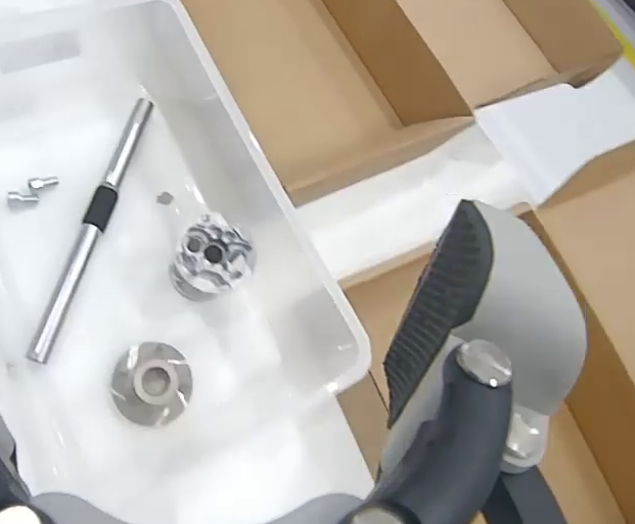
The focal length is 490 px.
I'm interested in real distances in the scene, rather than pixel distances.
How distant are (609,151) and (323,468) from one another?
0.325 metres

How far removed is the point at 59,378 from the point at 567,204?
406 millimetres

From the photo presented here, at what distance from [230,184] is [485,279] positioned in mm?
297

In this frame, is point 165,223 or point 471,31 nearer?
point 165,223

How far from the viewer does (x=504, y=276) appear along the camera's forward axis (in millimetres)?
92

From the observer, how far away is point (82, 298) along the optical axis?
1.097ft

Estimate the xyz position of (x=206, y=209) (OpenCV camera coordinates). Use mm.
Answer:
(-86, -37, 387)

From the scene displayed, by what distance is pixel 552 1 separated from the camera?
548 millimetres

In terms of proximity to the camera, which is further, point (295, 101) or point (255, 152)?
point (295, 101)

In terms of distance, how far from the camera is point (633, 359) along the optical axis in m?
0.429

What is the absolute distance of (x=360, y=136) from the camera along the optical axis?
46.6cm

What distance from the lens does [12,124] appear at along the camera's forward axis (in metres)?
0.341

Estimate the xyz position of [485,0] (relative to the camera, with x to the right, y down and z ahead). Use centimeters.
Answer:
(18.7, -28.2, 54.1)

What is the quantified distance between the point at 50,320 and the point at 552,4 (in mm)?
588

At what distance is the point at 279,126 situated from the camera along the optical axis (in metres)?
0.438

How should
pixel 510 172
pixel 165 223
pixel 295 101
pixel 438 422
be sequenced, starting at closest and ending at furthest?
1. pixel 438 422
2. pixel 165 223
3. pixel 295 101
4. pixel 510 172

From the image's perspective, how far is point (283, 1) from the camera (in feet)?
1.567

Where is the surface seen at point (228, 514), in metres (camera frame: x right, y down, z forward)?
(-0.059, 0.164, 0.346)

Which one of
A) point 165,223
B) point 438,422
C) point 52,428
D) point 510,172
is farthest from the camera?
point 510,172

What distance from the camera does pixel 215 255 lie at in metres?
0.340

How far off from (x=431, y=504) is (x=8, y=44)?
0.343 meters

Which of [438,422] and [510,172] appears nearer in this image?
[438,422]

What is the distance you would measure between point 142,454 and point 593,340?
35.1cm
